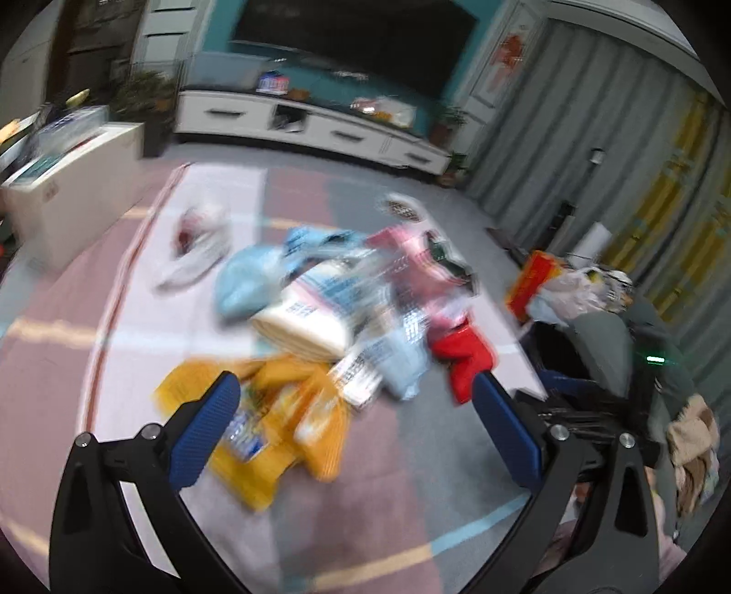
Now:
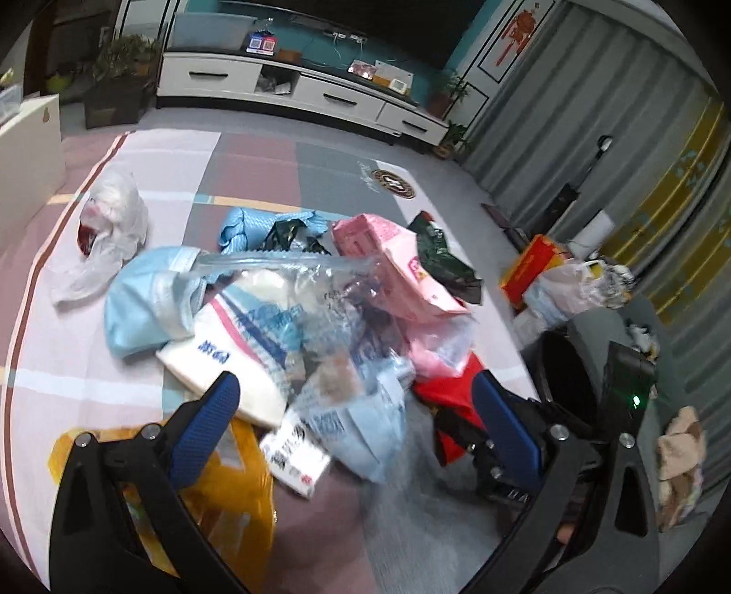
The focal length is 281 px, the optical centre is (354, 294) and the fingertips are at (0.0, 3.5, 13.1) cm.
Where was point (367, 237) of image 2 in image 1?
[390, 242]
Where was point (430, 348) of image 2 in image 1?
[437, 309]
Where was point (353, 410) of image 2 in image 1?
[393, 338]
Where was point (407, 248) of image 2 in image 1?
[419, 244]
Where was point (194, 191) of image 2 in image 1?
[252, 213]
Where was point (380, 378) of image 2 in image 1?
[408, 323]
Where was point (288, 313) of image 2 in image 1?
[349, 284]
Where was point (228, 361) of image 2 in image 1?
[310, 315]
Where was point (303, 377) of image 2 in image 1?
[360, 322]
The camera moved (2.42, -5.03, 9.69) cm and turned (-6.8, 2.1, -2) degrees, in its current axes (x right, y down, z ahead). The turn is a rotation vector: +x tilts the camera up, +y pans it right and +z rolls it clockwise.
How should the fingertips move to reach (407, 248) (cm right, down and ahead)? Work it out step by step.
Same point in image 1: (419, 244)
Lens distortion: small
Without the rotation = (419, 244) rotated by (6.8, -2.1, 2) degrees = (412, 211)
Disparity in y = 211 - 248 = -37 px
Pixels from centre = 211 - 294 = -83 px
Depth = (focal length * move down - pixels from centre * move ahead) / disparity = (281 * (-5.03) - (-83) * 9.69) / (-37) = (-1413.43 - (-804.27)) / (-37) = -609.16 / (-37) = 16.5 cm
Right of the camera = (x - centre x) * depth / focal length = (407 - 354) * 16.5 / 281 = 3.1 cm
Down from the camera = (y - centre y) * depth / focal length = (248 - 294) * 16.5 / 281 = -2.7 cm
From the fingertips = (right, down, depth) - fingertips = (3.1, -2.7, 16.5) - (0.0, 3.5, 13.1) = (3.1, -6.2, 3.4) cm
Would closing now pinch that exact spot? no
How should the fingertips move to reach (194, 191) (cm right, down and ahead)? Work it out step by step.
Same point in image 1: (252, 213)
Lens distortion: too large to triangulate
Estimated depth ~ 25.8 cm
Right of the camera ~ -17.6 cm
Down from the camera ~ -11.3 cm
From the fingertips = (right, down, depth) - fingertips = (-17.6, -11.3, 25.8) - (0.0, 3.5, 13.1) = (-17.6, -14.8, 12.7) cm
Would closing now pinch that exact spot? no
